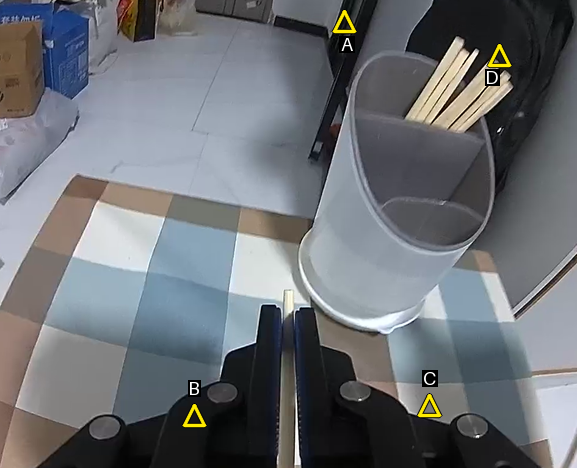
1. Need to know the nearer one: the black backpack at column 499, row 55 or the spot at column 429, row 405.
the spot at column 429, row 405
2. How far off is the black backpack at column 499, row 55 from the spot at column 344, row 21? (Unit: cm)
183 cm
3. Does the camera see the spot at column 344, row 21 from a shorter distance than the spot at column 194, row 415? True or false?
false
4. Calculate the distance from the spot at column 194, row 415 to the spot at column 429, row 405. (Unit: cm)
23 cm
